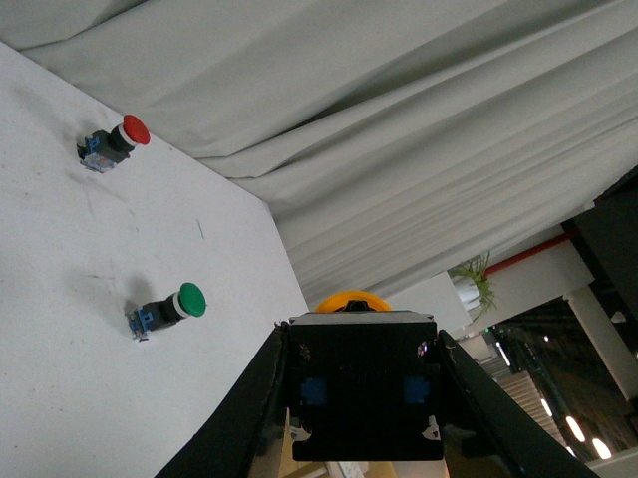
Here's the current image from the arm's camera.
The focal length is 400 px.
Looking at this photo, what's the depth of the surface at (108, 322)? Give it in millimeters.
It's roughly 388 mm from the lens.
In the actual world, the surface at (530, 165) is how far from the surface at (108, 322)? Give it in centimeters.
About 137.8 cm.
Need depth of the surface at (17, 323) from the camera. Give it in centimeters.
Roughly 30.4 cm from the viewpoint.
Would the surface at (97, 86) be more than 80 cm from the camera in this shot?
nope
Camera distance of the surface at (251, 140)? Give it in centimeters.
72.2 cm from the camera.
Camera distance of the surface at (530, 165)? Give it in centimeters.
Close to 134.6 cm.
